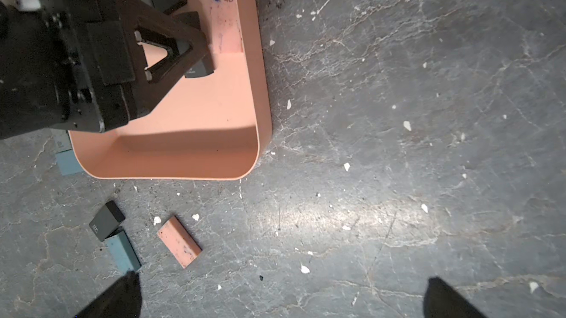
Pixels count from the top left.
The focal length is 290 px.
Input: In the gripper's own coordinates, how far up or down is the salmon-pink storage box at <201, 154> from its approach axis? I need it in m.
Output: 0.048 m down
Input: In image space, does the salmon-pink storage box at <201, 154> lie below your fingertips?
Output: no
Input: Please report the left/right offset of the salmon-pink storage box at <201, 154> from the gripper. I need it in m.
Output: 0.078 m left
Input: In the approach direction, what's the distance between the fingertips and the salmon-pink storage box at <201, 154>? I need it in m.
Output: 0.157 m
